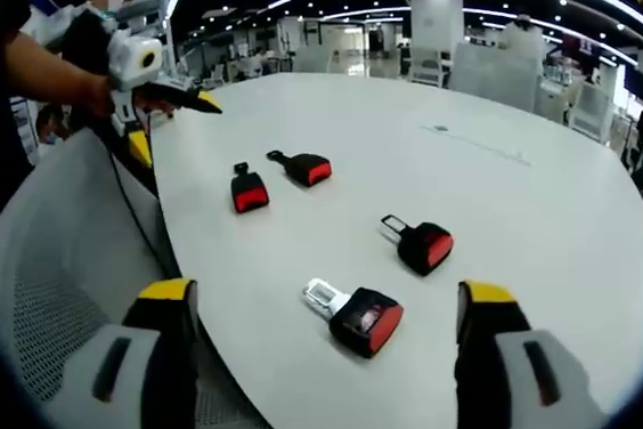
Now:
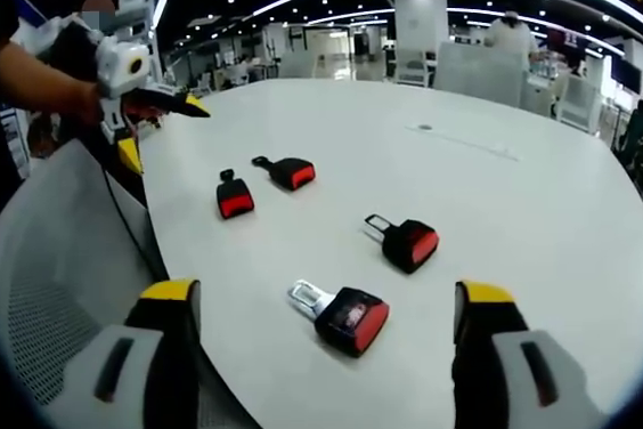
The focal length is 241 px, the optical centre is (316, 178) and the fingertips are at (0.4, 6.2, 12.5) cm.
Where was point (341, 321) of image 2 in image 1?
[356, 322]
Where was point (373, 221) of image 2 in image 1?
[389, 222]
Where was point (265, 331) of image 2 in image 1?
[277, 329]
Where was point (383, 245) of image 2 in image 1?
[399, 247]
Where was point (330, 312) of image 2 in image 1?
[345, 312]
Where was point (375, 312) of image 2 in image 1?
[390, 313]
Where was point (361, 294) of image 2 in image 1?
[377, 296]
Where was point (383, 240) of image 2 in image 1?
[399, 241]
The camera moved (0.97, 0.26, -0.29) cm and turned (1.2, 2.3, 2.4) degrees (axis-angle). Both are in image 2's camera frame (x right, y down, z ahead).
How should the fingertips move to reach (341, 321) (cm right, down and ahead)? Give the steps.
Match in image 1: (356, 322)
Lens distortion: too large to triangulate
Depth ≈ 15.9 cm
Right of the camera ≈ 1.9 cm
Down from the camera ≈ 10.9 cm
Offset = (right, down, depth) − fingertips = (1.9, 10.9, 15.9) − (0.4, 6.2, 12.5) = (1.5, 4.7, 3.4) cm
Would the fingertips close on that exact spot? no
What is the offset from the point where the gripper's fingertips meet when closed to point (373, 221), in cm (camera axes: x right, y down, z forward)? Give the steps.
Match in image 1: (389, 222)
Lens distortion: small
Corrected for the turn = (389, 222) rotated by (-1.2, -2.3, -2.4) degrees = (381, 224)
Parallax in x = 381 − 373 = 8 px, too small to triangulate
Depth ≈ 27.8 cm
Right of the camera ≈ 6.8 cm
Down from the camera ≈ 5.2 cm
Offset = (right, down, depth) − fingertips = (6.8, 5.2, 27.8) − (0.4, 6.2, 12.5) = (6.4, -1.0, 15.3) cm
Would the fingertips close on that exact spot? no
